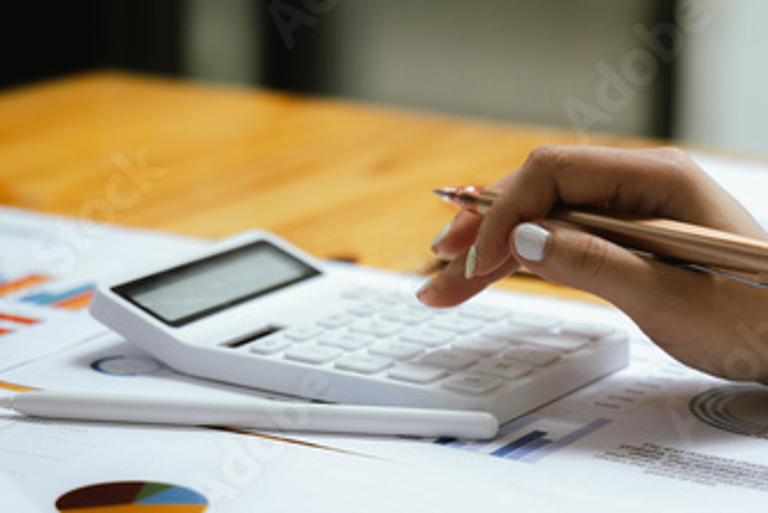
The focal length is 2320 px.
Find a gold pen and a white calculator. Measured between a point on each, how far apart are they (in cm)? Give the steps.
Gold pen: at (678, 242), depth: about 71.5 cm
White calculator: at (346, 333), depth: about 74.6 cm
Gap across the image: about 10.6 cm
Depth gap = 74.6 - 71.5 = 3.1 cm
Distance = sqrt(gap across the image^2 + depth gap^2) = sqrt(10.6^2 + 3.1^2) = 11.0 cm
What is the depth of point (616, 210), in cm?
74.6
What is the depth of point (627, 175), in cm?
73.5
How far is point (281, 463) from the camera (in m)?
0.67
